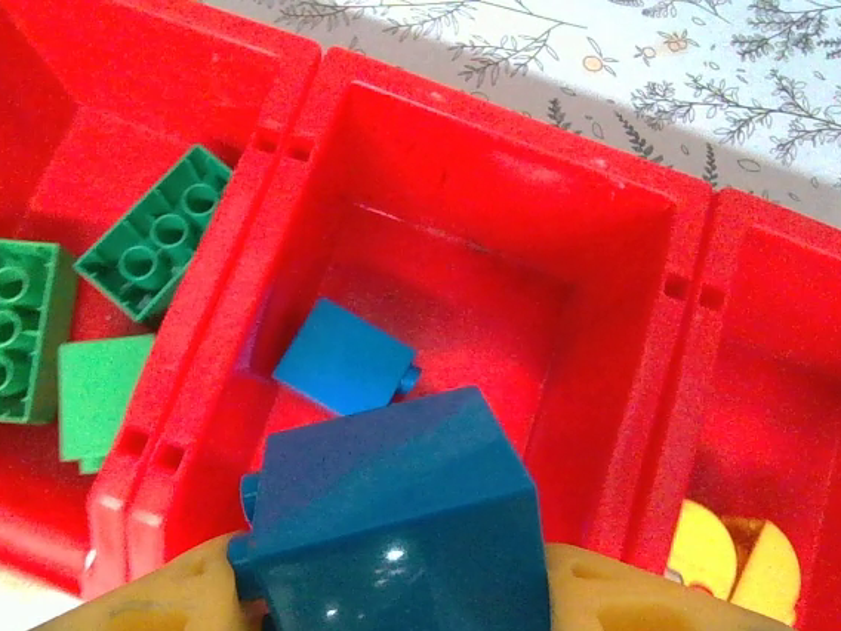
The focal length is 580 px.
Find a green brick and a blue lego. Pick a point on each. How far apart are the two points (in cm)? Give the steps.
Green brick: pixel (12, 304), depth ≈ 20.2 cm
Blue lego: pixel (391, 554), depth ≈ 7.2 cm
Gap in the image plane ≈ 14.0 cm
Depth gap = 20.2 − 7.2 = 13.0 cm
Straight-line distance = √(gap in the image plane² + depth gap²) = √(14.0² + 13.0²) = 19.1 cm
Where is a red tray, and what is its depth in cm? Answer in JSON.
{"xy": [55, 107], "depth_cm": 22.4}
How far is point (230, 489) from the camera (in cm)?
19.5
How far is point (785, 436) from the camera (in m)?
0.232
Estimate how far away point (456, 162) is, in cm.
18.4
